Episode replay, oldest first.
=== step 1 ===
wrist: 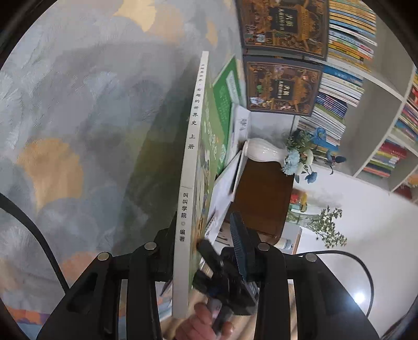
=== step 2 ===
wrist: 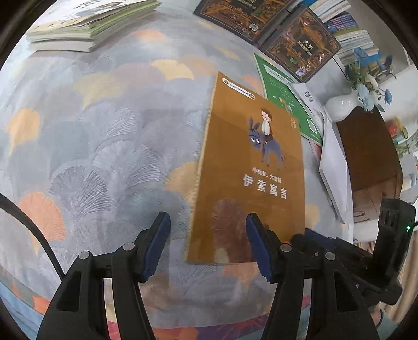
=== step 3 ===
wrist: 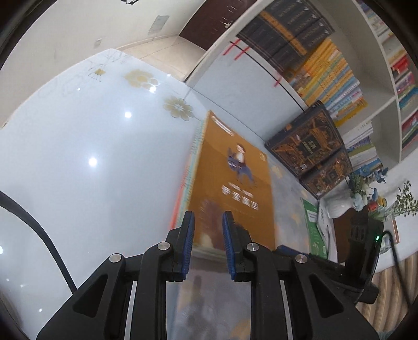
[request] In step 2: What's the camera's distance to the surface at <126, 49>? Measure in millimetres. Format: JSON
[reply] {"result_mm": 140}
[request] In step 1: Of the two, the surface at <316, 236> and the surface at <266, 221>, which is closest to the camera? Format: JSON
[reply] {"result": "surface at <266, 221>"}
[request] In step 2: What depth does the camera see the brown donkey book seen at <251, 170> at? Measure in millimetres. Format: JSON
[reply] {"result_mm": 166}
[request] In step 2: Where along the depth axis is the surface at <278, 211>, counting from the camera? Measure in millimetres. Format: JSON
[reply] {"result_mm": 169}
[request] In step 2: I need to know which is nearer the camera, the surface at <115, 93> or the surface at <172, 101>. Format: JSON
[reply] {"result": "surface at <115, 93>"}
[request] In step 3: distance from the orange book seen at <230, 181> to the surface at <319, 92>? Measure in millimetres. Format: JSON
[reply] {"result_mm": 439}
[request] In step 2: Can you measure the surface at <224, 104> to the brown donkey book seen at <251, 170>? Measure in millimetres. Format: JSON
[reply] {"result_mm": 83}
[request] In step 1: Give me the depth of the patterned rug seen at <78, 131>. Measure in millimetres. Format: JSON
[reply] {"result_mm": 79}
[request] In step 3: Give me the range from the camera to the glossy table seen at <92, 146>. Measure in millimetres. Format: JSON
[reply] {"result_mm": 175}
